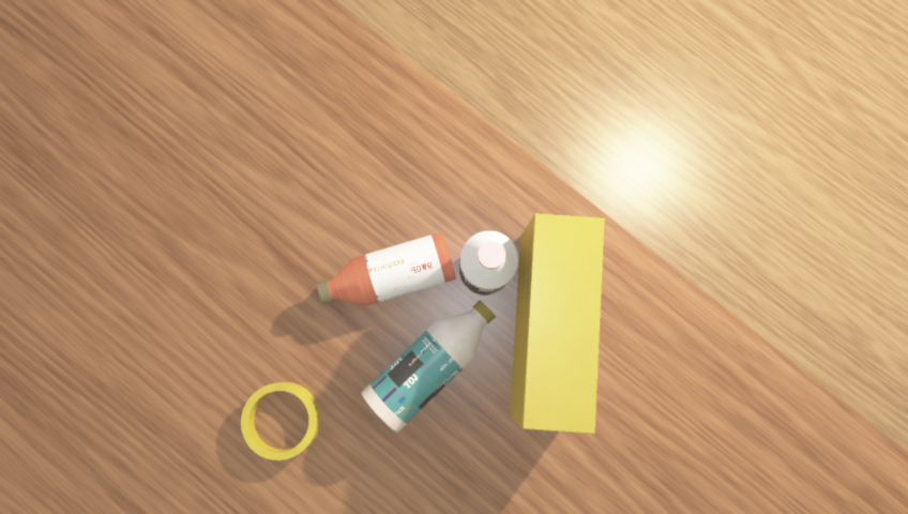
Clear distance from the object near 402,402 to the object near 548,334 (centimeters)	2.8
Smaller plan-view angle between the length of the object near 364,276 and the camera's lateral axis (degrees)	17
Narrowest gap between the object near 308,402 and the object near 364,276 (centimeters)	10.9
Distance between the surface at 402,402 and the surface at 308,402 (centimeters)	12.8
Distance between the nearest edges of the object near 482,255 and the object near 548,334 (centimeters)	1.1
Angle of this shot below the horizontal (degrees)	83
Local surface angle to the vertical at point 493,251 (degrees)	90
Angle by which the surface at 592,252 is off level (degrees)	0
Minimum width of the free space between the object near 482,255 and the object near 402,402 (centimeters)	0.9
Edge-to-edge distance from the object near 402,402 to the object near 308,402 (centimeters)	6.4
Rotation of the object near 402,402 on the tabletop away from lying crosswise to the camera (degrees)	44
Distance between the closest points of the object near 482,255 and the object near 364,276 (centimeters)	0.7
